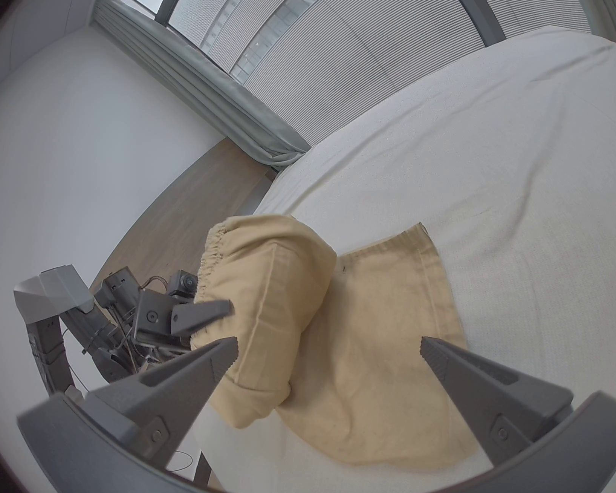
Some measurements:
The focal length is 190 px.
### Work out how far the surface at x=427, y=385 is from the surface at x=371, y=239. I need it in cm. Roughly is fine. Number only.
21

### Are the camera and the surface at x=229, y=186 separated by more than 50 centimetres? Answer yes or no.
yes

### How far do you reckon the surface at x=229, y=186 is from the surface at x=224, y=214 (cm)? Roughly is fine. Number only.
20

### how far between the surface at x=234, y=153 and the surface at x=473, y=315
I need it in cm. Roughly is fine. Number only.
145

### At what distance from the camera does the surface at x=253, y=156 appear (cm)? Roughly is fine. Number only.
125

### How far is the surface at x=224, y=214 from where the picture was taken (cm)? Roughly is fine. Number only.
109

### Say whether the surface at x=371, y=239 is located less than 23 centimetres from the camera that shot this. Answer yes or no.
no

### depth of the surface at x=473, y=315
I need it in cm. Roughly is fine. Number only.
13

